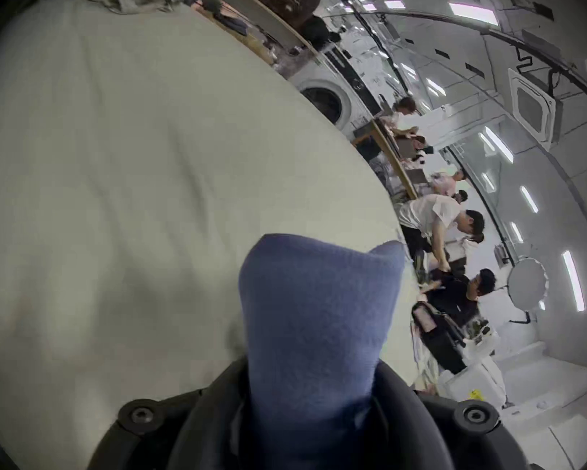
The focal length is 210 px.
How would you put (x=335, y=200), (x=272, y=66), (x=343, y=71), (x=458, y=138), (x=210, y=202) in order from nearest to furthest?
(x=210, y=202) < (x=335, y=200) < (x=343, y=71) < (x=272, y=66) < (x=458, y=138)

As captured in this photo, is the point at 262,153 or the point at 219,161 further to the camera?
the point at 262,153

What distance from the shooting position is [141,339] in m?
0.12

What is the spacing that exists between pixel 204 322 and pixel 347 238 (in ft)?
1.21

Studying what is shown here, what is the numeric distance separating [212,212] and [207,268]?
65mm

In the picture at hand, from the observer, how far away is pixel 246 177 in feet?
0.94

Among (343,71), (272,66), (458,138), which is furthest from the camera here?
(458,138)

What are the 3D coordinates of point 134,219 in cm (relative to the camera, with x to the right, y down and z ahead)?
(-14.4, -1.5, 15.1)

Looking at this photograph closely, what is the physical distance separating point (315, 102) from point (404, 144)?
1.12 m

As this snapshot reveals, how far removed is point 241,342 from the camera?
18.8 centimetres

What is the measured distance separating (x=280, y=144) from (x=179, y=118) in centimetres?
22.4

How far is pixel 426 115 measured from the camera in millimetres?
5076

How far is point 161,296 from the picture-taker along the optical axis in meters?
0.15

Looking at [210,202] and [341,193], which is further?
[341,193]

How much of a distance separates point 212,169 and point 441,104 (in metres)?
8.21

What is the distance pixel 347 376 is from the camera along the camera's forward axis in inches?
2.26

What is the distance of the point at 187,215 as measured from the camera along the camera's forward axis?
196mm

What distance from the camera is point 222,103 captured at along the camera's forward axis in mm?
309

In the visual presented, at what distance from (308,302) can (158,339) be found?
0.497 feet

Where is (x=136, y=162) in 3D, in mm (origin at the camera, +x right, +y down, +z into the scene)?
(-162, -76, 165)

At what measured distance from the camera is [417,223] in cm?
151.3

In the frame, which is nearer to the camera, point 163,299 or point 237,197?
point 163,299

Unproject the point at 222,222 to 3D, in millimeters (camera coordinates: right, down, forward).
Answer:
(-81, -14, 226)
